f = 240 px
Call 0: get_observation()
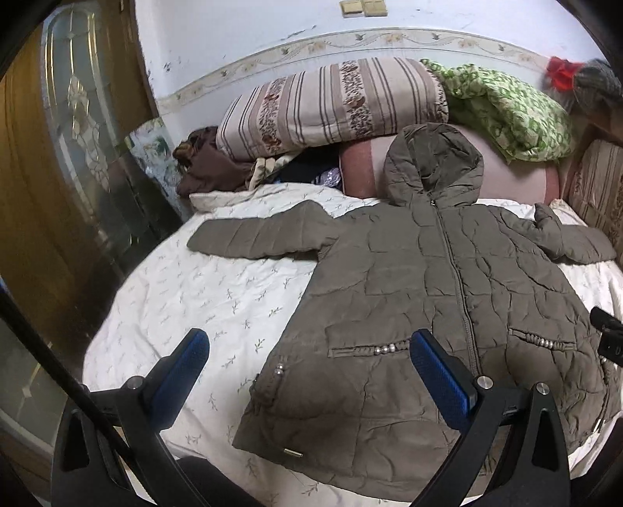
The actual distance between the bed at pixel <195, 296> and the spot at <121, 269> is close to 0.64m.
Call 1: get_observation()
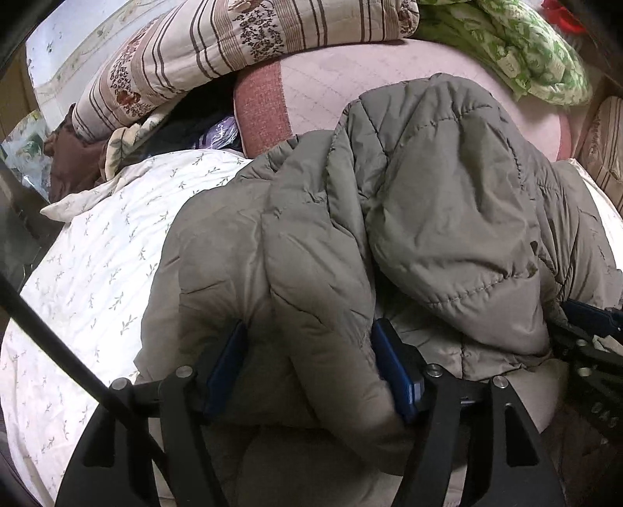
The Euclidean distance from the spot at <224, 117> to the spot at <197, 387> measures 0.49m.
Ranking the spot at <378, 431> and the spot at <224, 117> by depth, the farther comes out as the spot at <224, 117>.
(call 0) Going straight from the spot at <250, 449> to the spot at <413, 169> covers 0.64m.
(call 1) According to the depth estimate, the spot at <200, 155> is 0.36m from the camera.
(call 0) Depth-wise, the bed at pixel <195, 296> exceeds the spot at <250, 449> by 0.27m.
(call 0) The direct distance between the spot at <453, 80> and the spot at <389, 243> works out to 0.62m.
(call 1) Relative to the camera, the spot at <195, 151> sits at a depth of 0.37m.
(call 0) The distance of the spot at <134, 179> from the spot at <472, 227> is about 1.23m.
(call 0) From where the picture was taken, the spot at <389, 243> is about 0.43m away.
